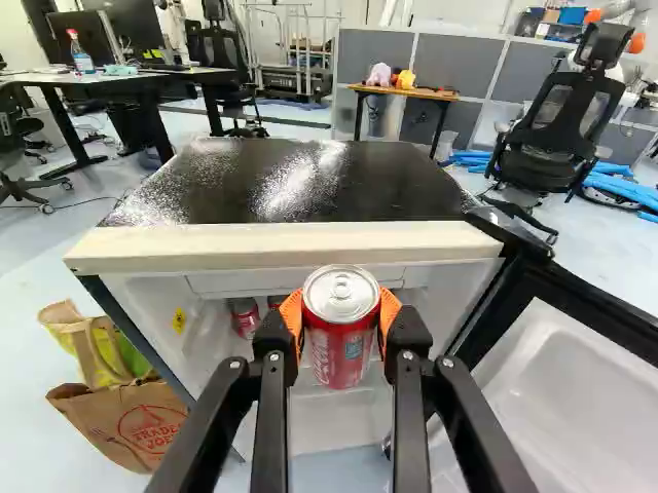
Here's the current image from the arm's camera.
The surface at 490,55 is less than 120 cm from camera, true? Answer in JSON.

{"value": false}

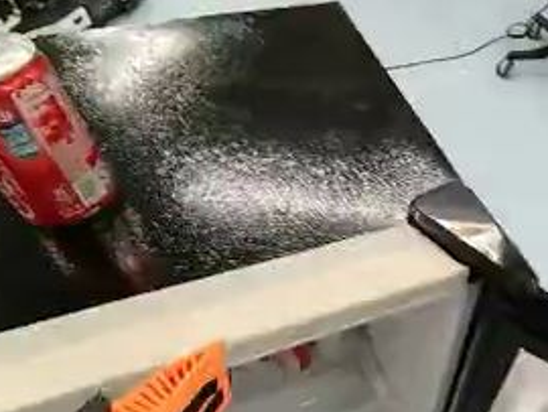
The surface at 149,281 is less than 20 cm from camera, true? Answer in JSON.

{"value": false}

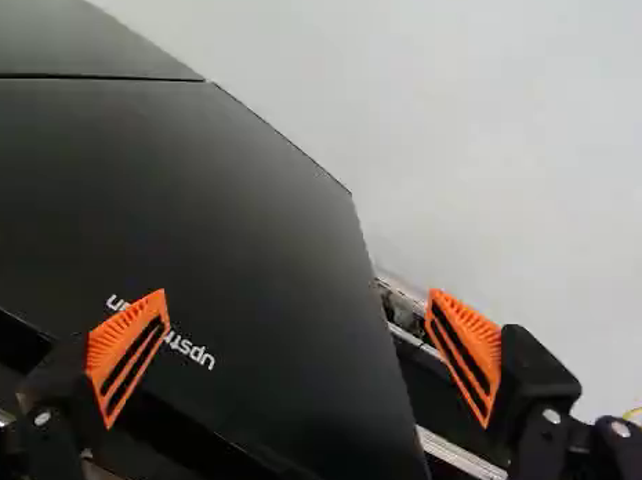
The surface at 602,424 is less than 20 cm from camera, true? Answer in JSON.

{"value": true}

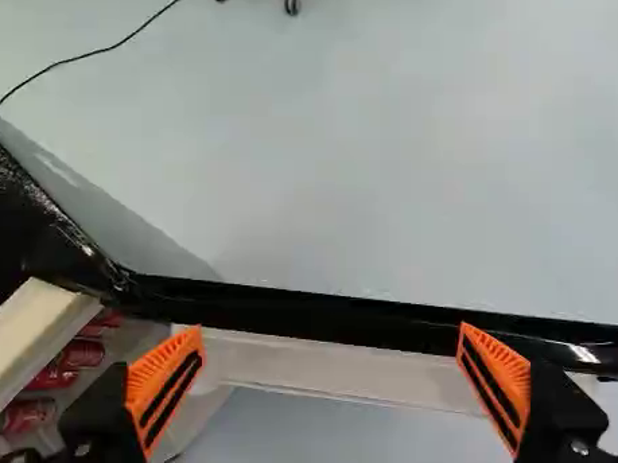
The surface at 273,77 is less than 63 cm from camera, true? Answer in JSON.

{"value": false}

